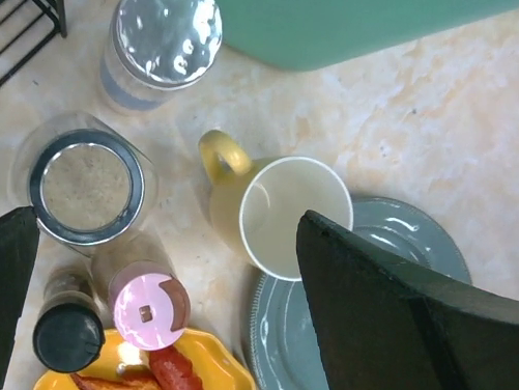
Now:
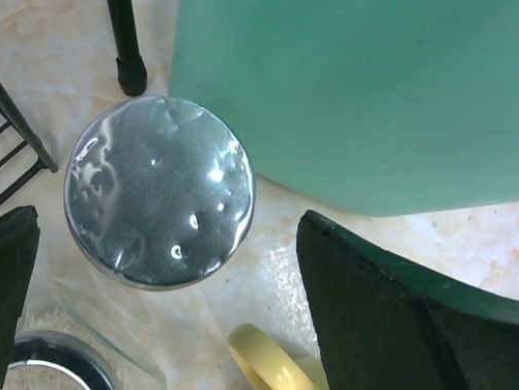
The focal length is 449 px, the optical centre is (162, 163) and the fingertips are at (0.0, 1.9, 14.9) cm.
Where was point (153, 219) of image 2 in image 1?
[167, 44]
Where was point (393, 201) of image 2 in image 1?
[311, 56]
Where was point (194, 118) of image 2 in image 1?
out of view
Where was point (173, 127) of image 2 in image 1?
out of view
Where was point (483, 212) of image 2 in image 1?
[374, 70]
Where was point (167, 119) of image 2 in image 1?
out of view
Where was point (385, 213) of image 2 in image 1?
[306, 67]
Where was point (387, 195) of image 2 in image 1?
[305, 51]
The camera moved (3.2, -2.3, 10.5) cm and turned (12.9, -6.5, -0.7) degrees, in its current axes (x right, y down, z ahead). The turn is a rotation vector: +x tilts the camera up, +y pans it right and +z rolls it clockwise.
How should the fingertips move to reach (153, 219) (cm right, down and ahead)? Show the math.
In image 1: (167, 44)
Lens distortion: small
With the camera's turn undone = (167, 44) rotated by (-12.9, 6.5, 0.7) degrees = (218, 148)
Disparity in y = 148 - 219 = -71 px
Pixels from centre = 148 - 163 = -15 px
Depth = (focal length * move down - pixels from centre * move ahead) / disparity = (449 * (-2.3) - (-15) * 10.5) / (-71) = (-1032.7 - (-157.5)) / (-71) = -875.2 / (-71) = 12.3 cm
Right of the camera = (x - centre x) * depth / focal length = (153 - 162) * 12.3 / 449 = -0.2 cm
Down from the camera = (y - centre y) * depth / focal length = (219 - 163) * 12.3 / 449 = 1.5 cm
From the fingertips = (right, down, depth) - fingertips = (-0.2, 1.5, 12.3) - (0.0, 1.9, 14.9) = (-0.2, -0.4, -2.6) cm
Between the fingers? no
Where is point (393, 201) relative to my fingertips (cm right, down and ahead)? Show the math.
In image 1: (311, 56)
Lens distortion: small
With the camera's turn undone = (311, 56) rotated by (-12.9, 6.5, 0.7) degrees = (366, 159)
Disparity in y = 159 - 201 = -42 px
Pixels from centre = 159 - 163 = -4 px
Depth = (focal length * move down - pixels from centre * move ahead) / disparity = (449 * (-2.3) - (-4) * 10.5) / (-42) = (-1032.7 - (-42)) / (-42) = -990.7 / (-42) = 23.6 cm
Right of the camera = (x - centre x) * depth / focal length = (393 - 162) * 23.6 / 449 = 12.1 cm
Down from the camera = (y - centre y) * depth / focal length = (201 - 163) * 23.6 / 449 = 2.0 cm
From the fingertips = (right, down, depth) - fingertips = (12.1, 2.0, 23.6) - (0.0, 1.9, 14.9) = (12.1, 0.1, 8.7) cm
Between the fingers? no
